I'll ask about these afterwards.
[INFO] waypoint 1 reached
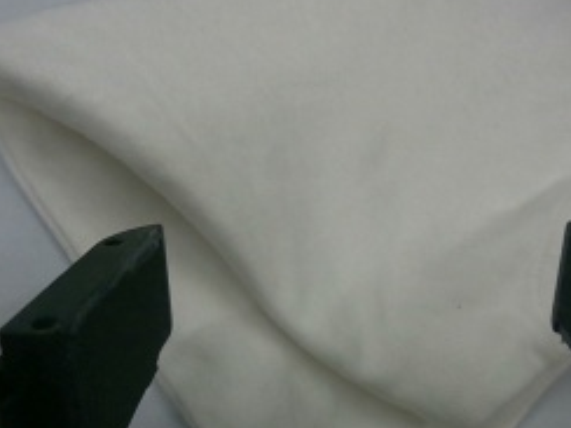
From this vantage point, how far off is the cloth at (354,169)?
About 16.2 centimetres from the camera.
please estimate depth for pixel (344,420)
12.2 centimetres or so.
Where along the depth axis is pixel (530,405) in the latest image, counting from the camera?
Maybe 13.0 centimetres.
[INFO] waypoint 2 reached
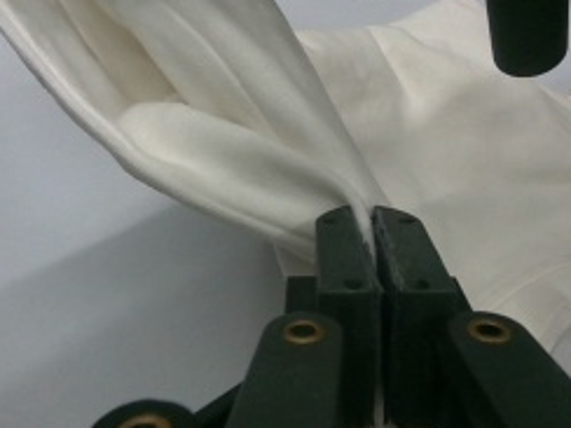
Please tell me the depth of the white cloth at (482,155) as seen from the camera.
That's 24.0 centimetres.
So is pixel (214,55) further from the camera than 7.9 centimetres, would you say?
yep
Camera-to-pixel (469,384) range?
Roughly 6.1 centimetres.
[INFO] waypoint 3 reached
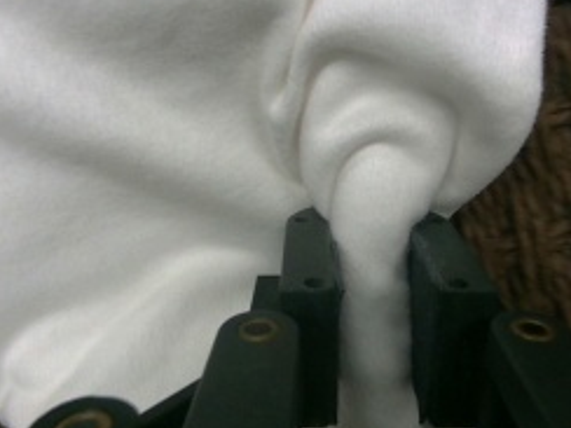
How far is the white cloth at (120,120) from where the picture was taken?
Its depth is about 11.0 centimetres.
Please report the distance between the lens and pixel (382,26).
I'd estimate 8.9 centimetres.
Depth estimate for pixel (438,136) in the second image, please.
The depth is 24.4 centimetres.
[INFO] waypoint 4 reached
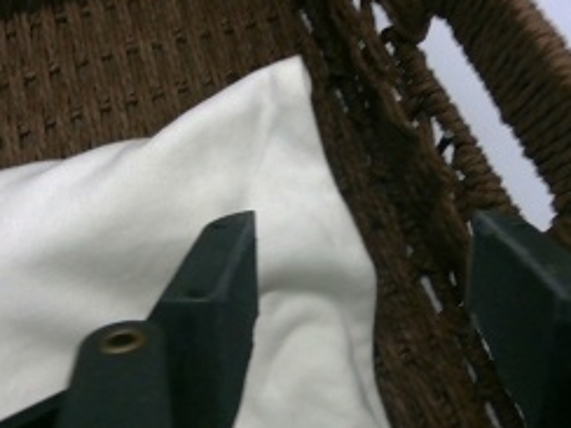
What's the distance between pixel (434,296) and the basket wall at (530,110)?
Around 9.7 centimetres.
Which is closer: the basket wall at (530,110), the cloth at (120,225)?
That would be the basket wall.
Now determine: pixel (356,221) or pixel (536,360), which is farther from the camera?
Pixel (356,221) sits farther back.
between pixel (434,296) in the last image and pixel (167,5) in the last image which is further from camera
I'd go with pixel (167,5) in the last image.
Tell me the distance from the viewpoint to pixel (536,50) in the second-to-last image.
The camera is 8.9 centimetres from pixel (536,50) in the second-to-last image.
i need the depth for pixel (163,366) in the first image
Depth: 12.4 centimetres.
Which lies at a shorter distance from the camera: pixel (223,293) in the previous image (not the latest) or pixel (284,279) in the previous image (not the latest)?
Should be pixel (284,279) in the previous image (not the latest).
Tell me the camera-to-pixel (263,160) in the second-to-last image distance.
Roughly 10.9 centimetres.
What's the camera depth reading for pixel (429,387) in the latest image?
About 18.8 centimetres.
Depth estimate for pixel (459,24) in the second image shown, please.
Pixel (459,24) in the second image shown sits about 30.0 centimetres away.
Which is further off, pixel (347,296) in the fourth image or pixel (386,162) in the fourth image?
It would be pixel (386,162) in the fourth image.
